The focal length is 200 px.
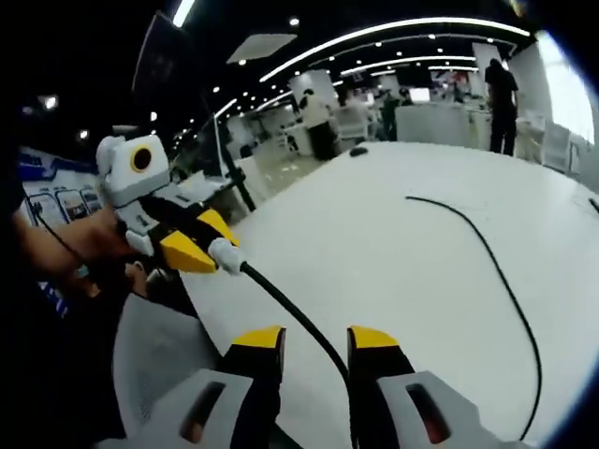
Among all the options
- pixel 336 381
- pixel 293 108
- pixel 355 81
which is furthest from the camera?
pixel 293 108

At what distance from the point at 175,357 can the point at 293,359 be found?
19.5 centimetres

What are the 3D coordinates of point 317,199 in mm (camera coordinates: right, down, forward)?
(29, -108, 641)

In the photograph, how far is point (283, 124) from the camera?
5.219 metres

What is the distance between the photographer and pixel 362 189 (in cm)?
61.2

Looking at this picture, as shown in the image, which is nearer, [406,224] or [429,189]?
[406,224]

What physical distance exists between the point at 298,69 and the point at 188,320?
649.0cm

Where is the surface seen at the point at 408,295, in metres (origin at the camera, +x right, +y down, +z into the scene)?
(0.160, 0.101, 0.280)

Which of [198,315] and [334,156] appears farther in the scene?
[334,156]

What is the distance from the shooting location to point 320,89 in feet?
15.706

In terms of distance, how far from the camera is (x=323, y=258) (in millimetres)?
409

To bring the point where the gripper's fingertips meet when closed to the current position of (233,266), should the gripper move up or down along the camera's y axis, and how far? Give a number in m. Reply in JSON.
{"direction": "up", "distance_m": 0.039}

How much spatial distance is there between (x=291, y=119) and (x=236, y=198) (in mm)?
4262

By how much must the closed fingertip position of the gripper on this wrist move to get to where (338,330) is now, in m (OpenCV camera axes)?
(0.040, 0.086, 0.144)

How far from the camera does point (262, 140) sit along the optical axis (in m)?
5.376

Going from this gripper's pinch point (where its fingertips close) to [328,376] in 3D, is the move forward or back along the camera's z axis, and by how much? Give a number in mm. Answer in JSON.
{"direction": "forward", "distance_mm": 88}

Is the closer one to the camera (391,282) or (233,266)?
(233,266)

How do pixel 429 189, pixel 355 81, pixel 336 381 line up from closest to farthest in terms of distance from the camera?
pixel 336 381, pixel 429 189, pixel 355 81

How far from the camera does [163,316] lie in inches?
10.87

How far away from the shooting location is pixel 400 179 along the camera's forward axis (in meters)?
0.600

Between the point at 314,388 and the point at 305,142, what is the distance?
4.362m

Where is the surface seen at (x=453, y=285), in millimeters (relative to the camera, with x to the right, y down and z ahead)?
(240, 88, 256)

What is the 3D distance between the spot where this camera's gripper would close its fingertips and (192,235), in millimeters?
128

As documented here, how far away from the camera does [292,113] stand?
202.44 inches

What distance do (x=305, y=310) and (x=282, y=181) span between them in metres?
3.319

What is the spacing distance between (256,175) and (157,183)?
7.038ft

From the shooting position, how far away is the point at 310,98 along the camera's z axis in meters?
2.927
